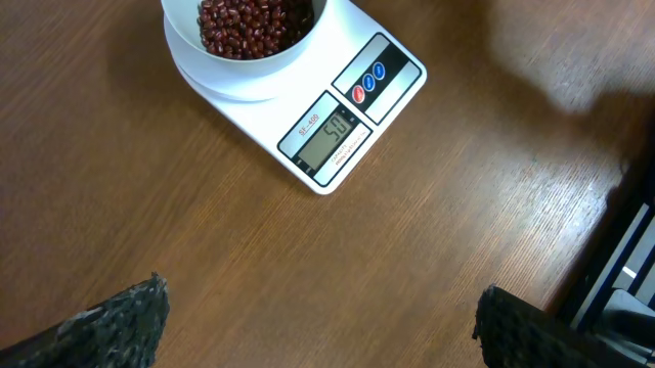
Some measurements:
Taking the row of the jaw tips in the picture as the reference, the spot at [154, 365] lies below it.
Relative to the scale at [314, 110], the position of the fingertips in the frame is lower.
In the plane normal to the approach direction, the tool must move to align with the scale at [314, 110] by 1.1cm left and 0.3cm up.
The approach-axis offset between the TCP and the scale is 21.7cm.
